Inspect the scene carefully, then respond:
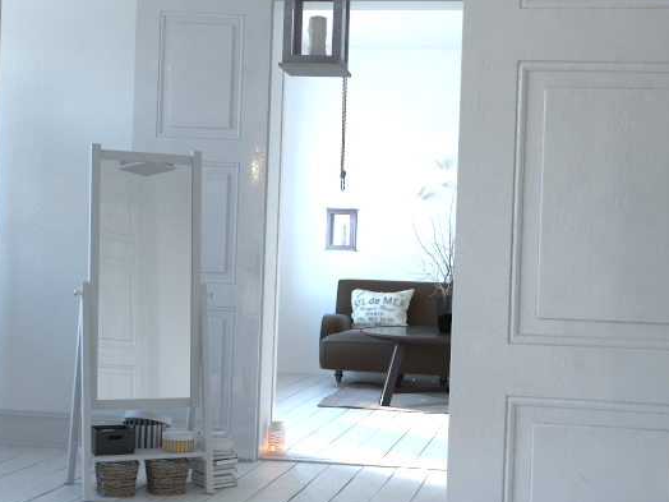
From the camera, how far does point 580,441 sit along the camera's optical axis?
7.79 feet

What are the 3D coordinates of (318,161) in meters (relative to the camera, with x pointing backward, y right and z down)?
(-9.77, -0.13, -0.77)

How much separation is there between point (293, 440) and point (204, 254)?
4.31 ft

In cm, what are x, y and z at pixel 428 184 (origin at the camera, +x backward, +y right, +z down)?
(-958, 80, -56)

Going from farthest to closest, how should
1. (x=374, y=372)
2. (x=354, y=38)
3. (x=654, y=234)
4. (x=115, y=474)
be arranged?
1. (x=354, y=38)
2. (x=374, y=372)
3. (x=115, y=474)
4. (x=654, y=234)

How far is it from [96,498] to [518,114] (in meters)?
3.04

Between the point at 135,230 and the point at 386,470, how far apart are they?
67.0 inches

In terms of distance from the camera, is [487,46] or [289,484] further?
[289,484]

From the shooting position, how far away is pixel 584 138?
2.38 metres

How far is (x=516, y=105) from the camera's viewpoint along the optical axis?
241 cm

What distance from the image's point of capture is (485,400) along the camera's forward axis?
2.42 m

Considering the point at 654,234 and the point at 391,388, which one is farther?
the point at 391,388

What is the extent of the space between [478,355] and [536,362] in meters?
0.13

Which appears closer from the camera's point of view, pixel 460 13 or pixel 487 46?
pixel 487 46

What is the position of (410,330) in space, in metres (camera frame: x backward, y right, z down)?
(-8.37, 0.56, 0.59)

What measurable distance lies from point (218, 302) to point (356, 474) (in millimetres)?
1091

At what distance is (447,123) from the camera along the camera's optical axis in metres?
9.55

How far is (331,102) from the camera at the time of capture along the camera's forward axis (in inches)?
384

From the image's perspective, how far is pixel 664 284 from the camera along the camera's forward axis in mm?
2342

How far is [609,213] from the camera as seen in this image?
237 centimetres

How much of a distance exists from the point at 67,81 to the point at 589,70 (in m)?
4.10

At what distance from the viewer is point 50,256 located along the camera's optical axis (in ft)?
19.6

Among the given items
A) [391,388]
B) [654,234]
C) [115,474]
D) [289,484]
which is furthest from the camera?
[391,388]
